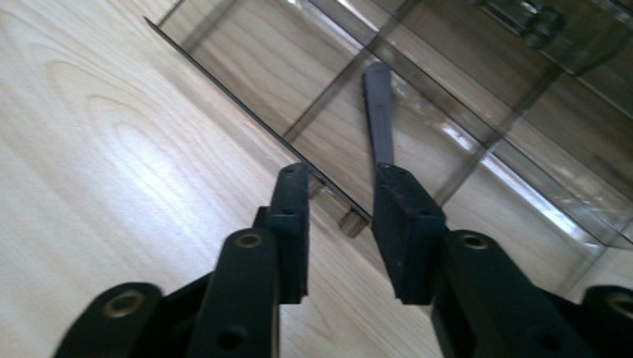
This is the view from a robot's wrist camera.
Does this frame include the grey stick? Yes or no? Yes
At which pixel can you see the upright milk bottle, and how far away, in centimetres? No upright milk bottle visible
